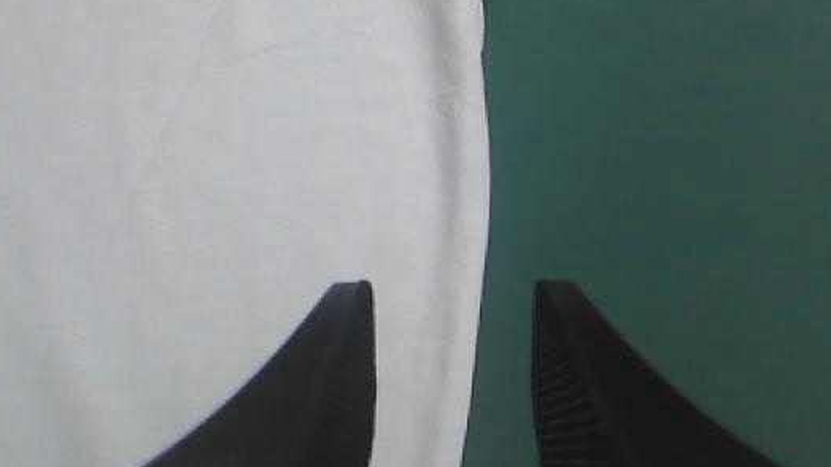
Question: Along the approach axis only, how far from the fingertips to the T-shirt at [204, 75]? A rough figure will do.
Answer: 276 millimetres

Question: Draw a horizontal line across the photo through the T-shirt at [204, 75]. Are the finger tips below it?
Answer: yes

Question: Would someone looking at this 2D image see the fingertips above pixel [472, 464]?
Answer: yes

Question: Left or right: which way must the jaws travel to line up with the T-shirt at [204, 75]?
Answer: left

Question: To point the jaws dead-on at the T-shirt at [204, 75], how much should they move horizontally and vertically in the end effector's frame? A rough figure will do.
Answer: left: 121 millimetres, then down: 40 millimetres

